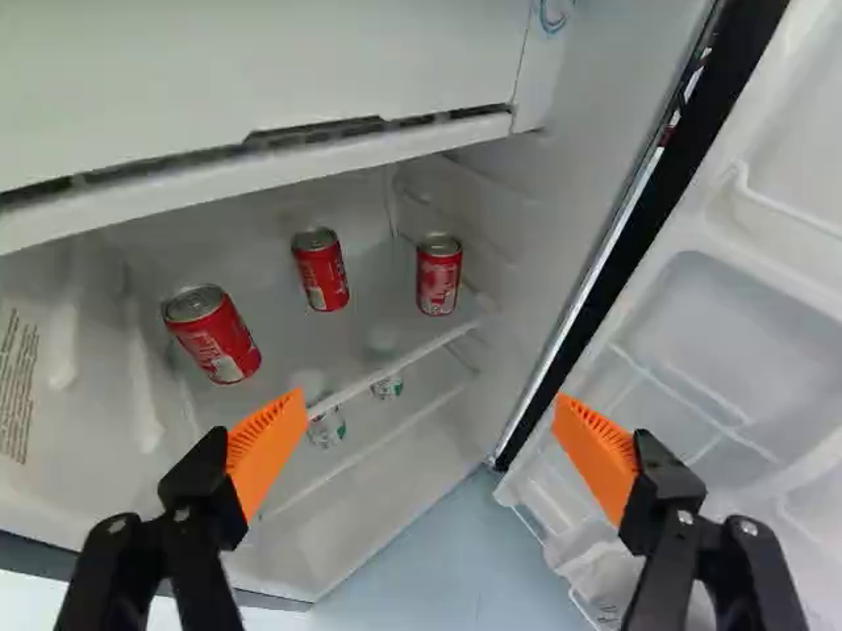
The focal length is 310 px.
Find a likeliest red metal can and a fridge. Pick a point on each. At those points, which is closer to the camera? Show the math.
Likeliest red metal can: pixel (437, 272), depth ≈ 38.4 cm
Fridge: pixel (633, 187), depth ≈ 26.8 cm
Comparison: 26.8 < 38.4
Closer: fridge
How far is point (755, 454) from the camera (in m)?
0.219
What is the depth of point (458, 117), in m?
0.246
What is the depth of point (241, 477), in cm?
11.9
